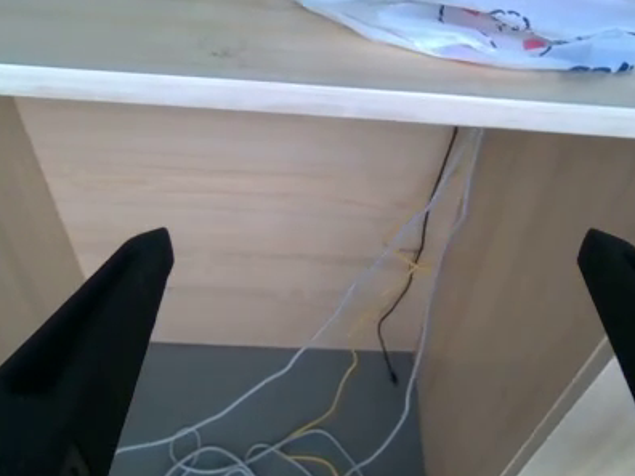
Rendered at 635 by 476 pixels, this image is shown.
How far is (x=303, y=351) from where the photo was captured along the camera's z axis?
1223mm

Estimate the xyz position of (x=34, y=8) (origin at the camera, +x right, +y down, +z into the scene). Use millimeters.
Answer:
(-176, -142, 344)

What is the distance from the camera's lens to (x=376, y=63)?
312 millimetres

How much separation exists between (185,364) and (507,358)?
770mm

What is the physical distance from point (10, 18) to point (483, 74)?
11.14 inches

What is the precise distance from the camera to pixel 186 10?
356 mm

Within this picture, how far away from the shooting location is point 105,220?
995 millimetres

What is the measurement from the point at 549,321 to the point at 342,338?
2.220ft

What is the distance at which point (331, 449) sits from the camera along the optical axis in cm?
108.0

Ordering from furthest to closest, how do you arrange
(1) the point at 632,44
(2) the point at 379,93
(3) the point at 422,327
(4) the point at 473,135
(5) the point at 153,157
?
(3) the point at 422,327
(5) the point at 153,157
(4) the point at 473,135
(1) the point at 632,44
(2) the point at 379,93

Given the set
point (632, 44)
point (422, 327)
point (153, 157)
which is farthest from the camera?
point (422, 327)

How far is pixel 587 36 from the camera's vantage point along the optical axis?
309 millimetres

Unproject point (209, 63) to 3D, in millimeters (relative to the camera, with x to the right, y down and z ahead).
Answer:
(-60, -96, 302)

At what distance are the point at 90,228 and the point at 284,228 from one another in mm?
363

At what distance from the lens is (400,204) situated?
941mm

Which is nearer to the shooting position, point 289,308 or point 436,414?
point 436,414

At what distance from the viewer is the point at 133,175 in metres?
0.926

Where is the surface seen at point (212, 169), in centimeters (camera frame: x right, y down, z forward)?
(-17.9, -11.2, 91.3)

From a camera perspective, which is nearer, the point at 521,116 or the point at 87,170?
the point at 521,116

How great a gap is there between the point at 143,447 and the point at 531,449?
31.17 inches

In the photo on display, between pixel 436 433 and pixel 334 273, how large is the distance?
368 millimetres

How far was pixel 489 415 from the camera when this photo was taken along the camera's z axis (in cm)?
72.6

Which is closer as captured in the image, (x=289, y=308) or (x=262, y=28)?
(x=262, y=28)
